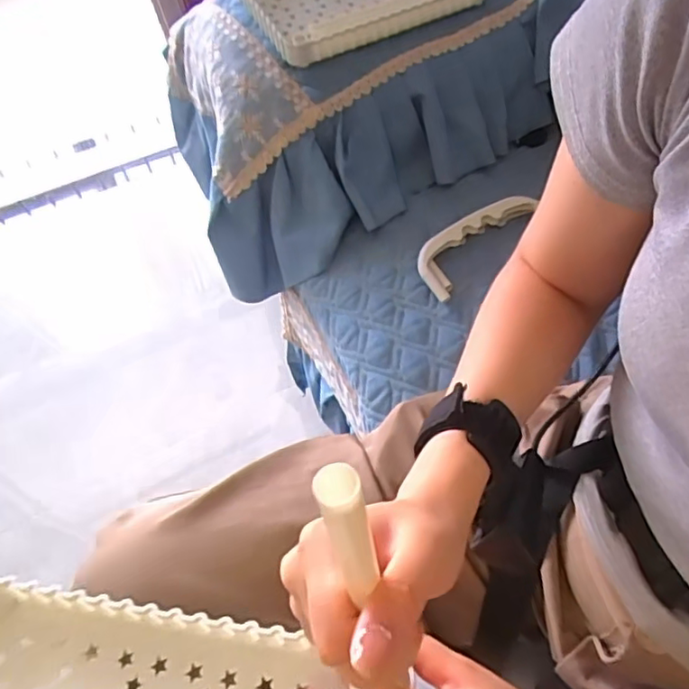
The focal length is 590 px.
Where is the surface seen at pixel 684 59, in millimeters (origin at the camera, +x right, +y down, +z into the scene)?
(124, -105, 198)

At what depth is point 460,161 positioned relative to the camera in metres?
0.765

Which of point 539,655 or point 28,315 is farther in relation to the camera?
point 28,315

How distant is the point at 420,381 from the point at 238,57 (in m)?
0.446

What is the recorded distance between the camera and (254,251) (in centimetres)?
74.6

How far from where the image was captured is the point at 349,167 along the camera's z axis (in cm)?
70.4

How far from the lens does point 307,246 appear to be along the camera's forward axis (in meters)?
0.713

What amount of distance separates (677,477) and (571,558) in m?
0.135

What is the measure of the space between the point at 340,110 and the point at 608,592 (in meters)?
0.574

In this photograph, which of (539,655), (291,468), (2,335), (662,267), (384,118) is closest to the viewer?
(662,267)

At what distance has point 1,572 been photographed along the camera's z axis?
1063 mm

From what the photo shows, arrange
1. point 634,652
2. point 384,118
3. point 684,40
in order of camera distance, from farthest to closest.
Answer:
point 384,118 > point 634,652 > point 684,40

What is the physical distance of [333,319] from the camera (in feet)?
2.256

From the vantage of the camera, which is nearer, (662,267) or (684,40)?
(684,40)

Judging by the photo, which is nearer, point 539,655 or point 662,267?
point 662,267

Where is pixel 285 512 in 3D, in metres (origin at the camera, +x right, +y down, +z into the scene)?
(-0.041, 0.120, 0.449)

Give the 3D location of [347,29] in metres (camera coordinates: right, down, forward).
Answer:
(0.003, -0.375, 0.678)

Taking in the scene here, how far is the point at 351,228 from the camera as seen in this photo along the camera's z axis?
0.722m

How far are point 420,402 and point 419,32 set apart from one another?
0.482 m

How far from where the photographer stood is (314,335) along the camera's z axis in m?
0.749

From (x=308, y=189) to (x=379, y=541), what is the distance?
1.752 ft

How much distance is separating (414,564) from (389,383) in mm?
412

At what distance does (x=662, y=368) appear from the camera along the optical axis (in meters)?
0.248
